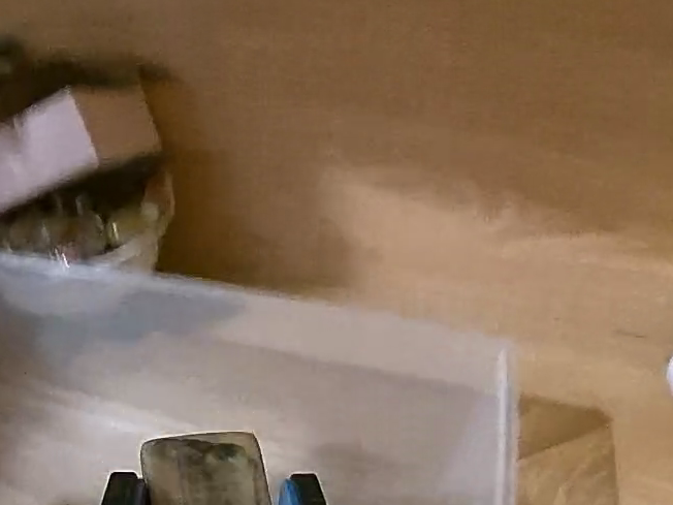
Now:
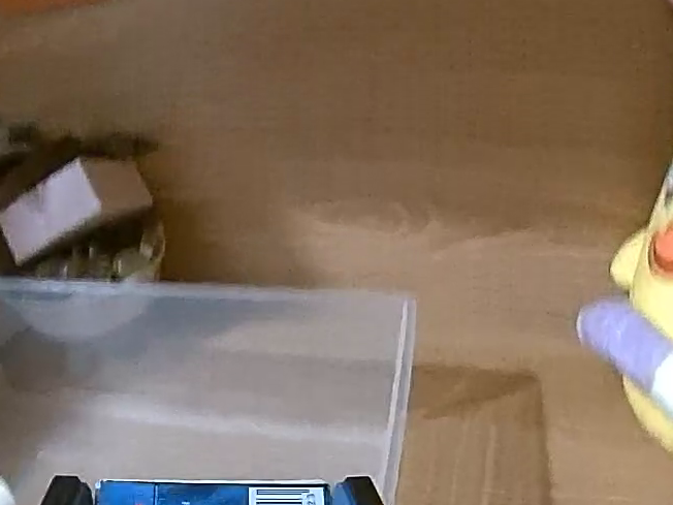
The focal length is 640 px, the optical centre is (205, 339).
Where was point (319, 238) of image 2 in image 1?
[365, 209]
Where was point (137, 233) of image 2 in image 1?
[140, 188]
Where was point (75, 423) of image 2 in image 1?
[56, 431]
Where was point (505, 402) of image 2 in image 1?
[573, 448]
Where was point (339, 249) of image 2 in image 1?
[388, 226]
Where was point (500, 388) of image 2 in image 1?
[567, 429]
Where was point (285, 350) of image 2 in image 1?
[331, 377]
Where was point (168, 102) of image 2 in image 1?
[192, 22]
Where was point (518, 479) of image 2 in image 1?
out of view
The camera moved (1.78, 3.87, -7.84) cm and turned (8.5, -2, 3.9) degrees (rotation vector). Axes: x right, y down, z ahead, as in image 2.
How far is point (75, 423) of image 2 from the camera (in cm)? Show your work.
Same point in image 1: (56, 431)
Lens distortion: small
Without the rotation = (56, 431) rotated by (-8.5, 2, -3.9) degrees = (85, 539)
Shift in y = 539 - 423 = 116 px
Pixels from centre = 539 - 339 = 200 px
Depth = (focal length · move down - pixels from centre · move ahead) / shift = (640 · 3.87 - 200 · (-7.84)) / 116 = (2476.8 - (-1568)) / 116 = 4044.8 / 116 = 34.9 cm
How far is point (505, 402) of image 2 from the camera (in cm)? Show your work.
Same point in image 1: (573, 448)
Lens distortion: too large to triangulate
Depth ≈ 31.1 cm
